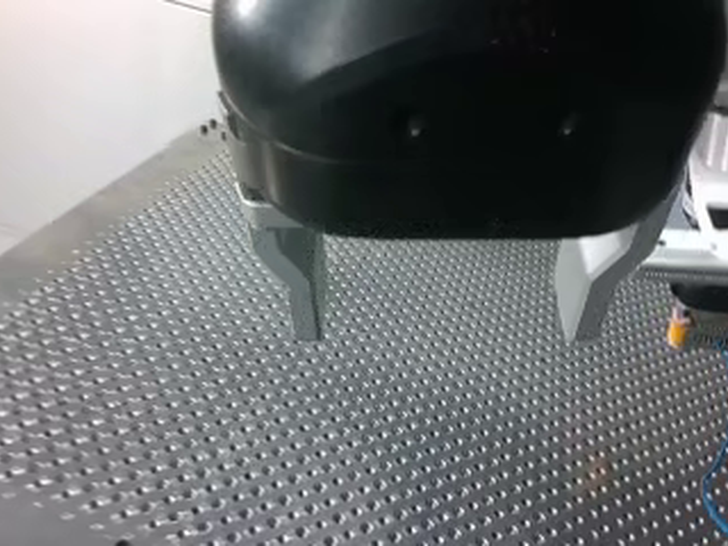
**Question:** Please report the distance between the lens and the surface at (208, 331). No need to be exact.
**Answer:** 0.62 meters, roughly.

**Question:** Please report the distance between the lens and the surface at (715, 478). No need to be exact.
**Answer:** 0.58 meters, roughly.

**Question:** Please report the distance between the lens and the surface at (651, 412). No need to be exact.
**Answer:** 0.64 meters, roughly.

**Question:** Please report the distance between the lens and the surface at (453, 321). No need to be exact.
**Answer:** 0.71 meters, roughly.

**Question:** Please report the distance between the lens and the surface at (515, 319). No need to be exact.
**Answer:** 0.73 meters, roughly.

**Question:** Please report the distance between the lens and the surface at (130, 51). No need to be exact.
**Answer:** 1.47 meters, roughly.

